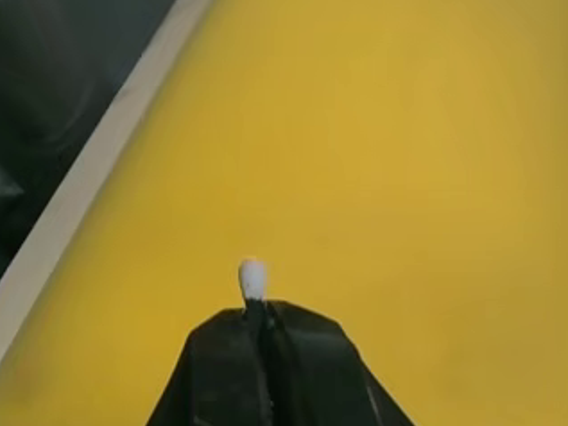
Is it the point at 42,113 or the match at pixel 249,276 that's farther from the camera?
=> point at 42,113
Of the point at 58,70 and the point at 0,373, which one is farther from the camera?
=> point at 58,70
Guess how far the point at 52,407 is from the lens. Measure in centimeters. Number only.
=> 15.6
